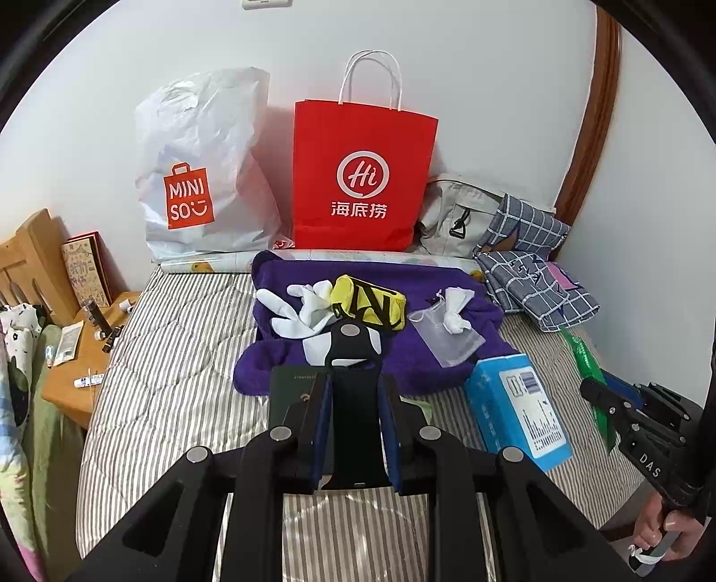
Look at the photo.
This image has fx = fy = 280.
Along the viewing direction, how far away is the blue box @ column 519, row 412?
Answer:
about 25.0 centimeters
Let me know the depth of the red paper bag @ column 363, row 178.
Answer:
about 41.5 centimeters
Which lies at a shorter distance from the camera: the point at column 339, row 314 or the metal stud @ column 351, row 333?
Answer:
the metal stud @ column 351, row 333
